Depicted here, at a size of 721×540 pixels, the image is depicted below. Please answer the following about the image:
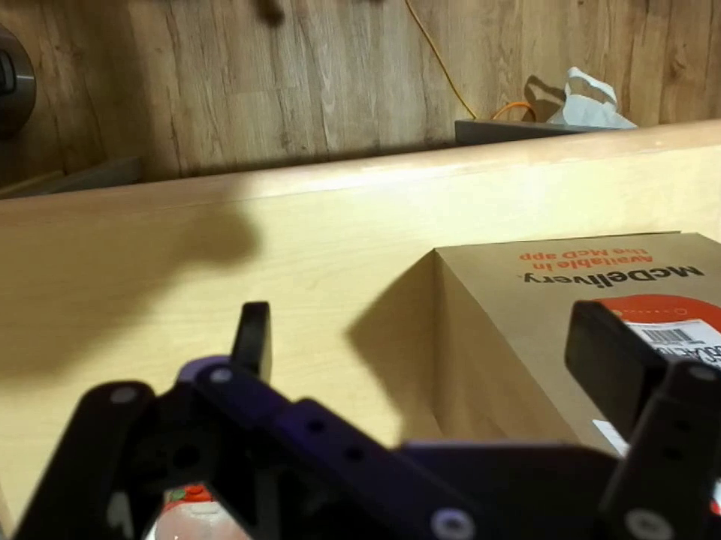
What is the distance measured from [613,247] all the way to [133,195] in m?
0.509

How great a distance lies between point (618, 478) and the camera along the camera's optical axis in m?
0.080

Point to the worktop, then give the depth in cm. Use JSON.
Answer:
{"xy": [318, 247], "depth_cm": 59.6}

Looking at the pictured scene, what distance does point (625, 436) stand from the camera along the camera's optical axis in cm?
13.8

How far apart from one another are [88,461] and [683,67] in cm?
165.8

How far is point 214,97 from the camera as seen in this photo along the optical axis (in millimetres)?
1251

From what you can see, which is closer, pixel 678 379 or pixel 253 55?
pixel 678 379

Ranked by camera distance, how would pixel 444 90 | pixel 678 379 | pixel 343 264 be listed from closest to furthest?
pixel 678 379 < pixel 343 264 < pixel 444 90

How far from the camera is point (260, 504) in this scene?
3.86 inches

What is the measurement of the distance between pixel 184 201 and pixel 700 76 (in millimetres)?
1403

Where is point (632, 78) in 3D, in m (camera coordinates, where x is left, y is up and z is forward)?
(-0.663, 0.470, 1.404)

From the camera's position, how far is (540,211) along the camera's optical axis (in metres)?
0.624

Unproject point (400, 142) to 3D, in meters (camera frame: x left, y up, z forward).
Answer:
(-0.096, 0.312, 1.352)

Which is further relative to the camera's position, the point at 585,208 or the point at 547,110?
the point at 547,110

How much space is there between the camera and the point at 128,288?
1.882 ft

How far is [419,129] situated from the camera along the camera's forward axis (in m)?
1.351

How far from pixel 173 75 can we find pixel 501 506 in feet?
4.307

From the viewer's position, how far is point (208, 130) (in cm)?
127.0
